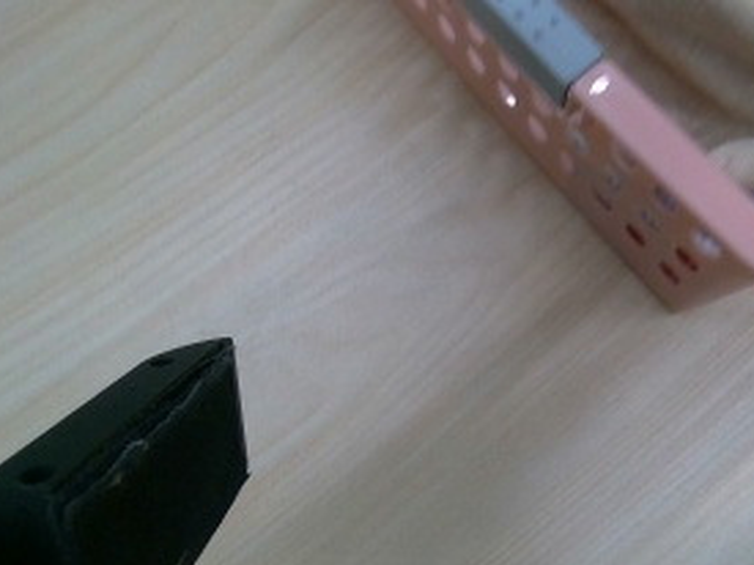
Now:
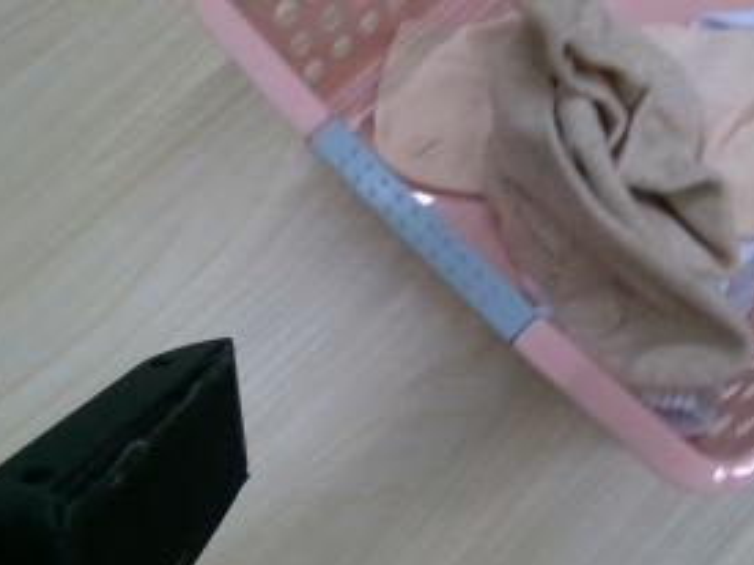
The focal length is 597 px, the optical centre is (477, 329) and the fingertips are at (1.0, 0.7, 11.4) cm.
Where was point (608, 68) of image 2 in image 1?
out of view
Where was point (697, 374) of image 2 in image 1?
out of view
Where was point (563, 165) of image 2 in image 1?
out of view
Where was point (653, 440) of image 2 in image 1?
[744, 223]
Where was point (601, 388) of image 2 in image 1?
[678, 149]
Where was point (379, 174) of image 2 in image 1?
out of view
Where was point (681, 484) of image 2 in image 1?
out of view
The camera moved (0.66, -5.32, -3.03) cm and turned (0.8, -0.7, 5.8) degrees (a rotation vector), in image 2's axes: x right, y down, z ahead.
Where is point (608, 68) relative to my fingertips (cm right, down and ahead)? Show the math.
In image 1: out of view, so can't triangulate
Depth by eye: about 19.0 cm
Right of the camera = (x - centre x) * depth / focal length = (608 - 477) * 19.0 / 597 = 4.2 cm
Down from the camera = (y - centre y) * depth / focal length = (68 - 329) * 19.0 / 597 = -8.3 cm
Offset = (right, down, depth) - fingertips = (4.2, -8.3, 19.0) - (1.0, 0.7, 11.4) = (3.2, -9.0, 7.6) cm
Is that point where the fingertips would close? no
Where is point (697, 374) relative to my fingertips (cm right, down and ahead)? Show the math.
In image 1: out of view, so can't triangulate
Depth by eye: about 17.3 cm
Right of the camera = (x - centre x) * depth / focal length = (697 - 477) * 17.3 / 597 = 6.4 cm
Down from the camera = (y - centre y) * depth / focal length = (374 - 329) * 17.3 / 597 = 1.3 cm
Offset = (right, down, depth) - fingertips = (6.4, 1.3, 17.3) - (1.0, 0.7, 11.4) = (5.4, 0.6, 5.9) cm
Is that point where the fingertips would close? no
